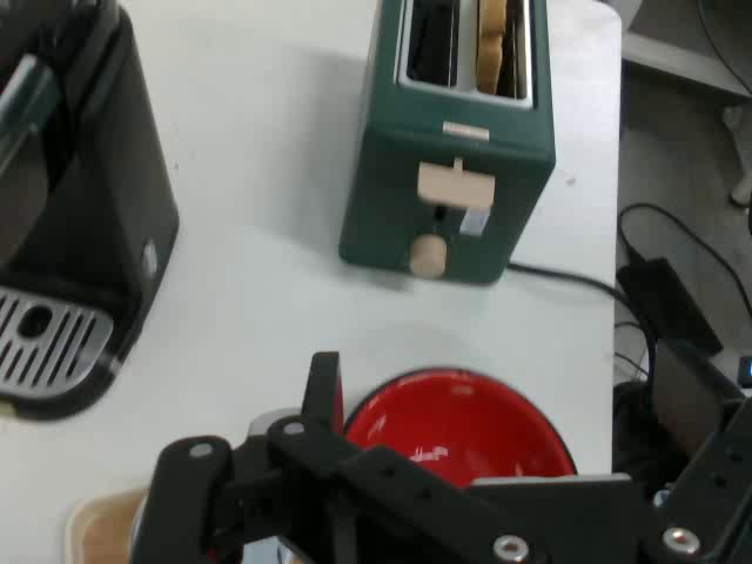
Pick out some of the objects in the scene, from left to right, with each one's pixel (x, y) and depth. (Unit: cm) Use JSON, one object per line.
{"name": "black coffee machine", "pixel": [89, 221], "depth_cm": 43.4}
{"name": "green toaster", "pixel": [456, 149], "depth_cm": 45.0}
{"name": "red bowl", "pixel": [462, 427], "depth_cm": 50.4}
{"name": "bread slice", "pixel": [497, 61], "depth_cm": 47.6}
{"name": "black power adapter", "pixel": [653, 287], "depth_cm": 131.2}

